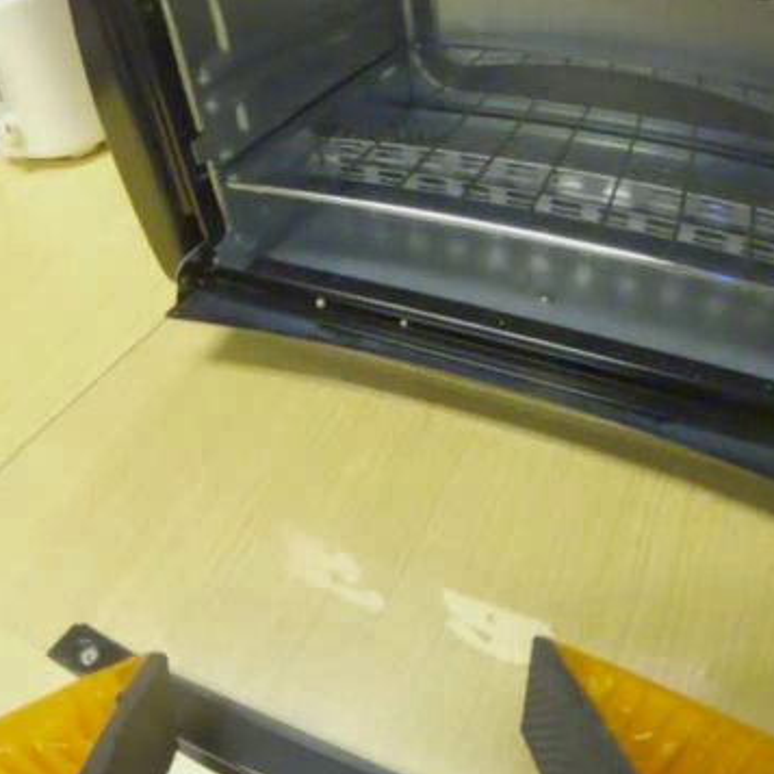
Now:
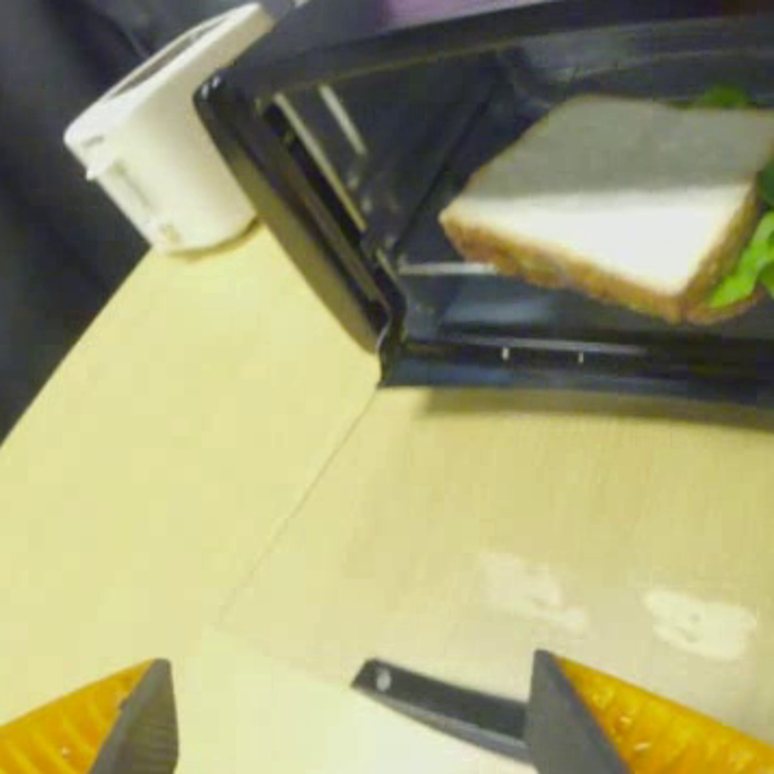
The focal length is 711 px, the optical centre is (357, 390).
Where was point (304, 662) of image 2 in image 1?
[5, 615]
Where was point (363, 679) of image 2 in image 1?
[64, 649]
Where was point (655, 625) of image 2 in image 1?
[424, 643]
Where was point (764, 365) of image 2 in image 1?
[610, 369]
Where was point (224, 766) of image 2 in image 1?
out of view
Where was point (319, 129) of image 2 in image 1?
[186, 12]
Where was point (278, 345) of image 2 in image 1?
[78, 266]
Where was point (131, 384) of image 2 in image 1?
out of view
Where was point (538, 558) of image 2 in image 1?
[298, 541]
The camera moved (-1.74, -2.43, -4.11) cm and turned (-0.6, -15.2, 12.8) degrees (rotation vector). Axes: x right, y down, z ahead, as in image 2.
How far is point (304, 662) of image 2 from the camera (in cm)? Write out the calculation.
In image 1: (5, 615)
Lens distortion: too large to triangulate
Depth by eye: about 27.8 cm
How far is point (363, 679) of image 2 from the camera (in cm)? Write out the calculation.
In image 1: (64, 649)
Lens distortion: too large to triangulate
Depth by eye: about 26.0 cm
